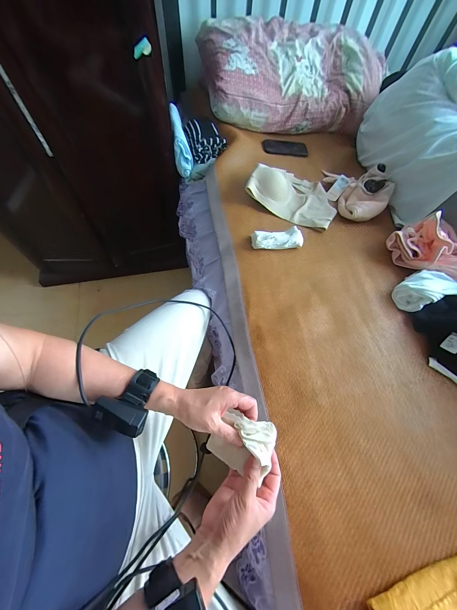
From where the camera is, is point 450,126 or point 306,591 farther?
point 450,126

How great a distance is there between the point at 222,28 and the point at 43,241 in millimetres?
1048

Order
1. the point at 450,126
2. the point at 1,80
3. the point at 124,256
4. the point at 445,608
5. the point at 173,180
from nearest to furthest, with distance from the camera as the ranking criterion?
the point at 445,608
the point at 1,80
the point at 450,126
the point at 173,180
the point at 124,256

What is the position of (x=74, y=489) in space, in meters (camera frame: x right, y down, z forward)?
(-0.177, 0.212, 0.275)

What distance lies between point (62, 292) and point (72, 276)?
0.336 ft

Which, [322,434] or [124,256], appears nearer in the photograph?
[322,434]

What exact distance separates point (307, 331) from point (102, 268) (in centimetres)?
101.4

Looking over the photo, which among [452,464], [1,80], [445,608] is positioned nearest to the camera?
[445,608]

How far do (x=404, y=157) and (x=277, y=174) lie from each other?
0.394 meters

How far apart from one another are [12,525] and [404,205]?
3.484 feet

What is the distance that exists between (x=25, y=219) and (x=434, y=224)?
52.74 inches

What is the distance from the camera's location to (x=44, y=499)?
0.251 m

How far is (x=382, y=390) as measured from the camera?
48.9 centimetres

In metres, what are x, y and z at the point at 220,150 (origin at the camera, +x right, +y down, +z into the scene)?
(-0.027, -0.546, 0.841)

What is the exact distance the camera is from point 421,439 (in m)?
0.447

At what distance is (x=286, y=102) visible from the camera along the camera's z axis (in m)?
0.897

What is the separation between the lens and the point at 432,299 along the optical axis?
555mm

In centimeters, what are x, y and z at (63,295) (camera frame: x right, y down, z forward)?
(-78.9, -4.4, 114.0)

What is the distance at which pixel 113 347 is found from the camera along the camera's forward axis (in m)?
0.486

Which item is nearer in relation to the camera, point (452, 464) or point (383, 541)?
point (383, 541)

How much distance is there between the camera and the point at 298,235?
661 mm

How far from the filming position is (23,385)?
0.320 meters

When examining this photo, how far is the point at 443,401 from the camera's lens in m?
0.485
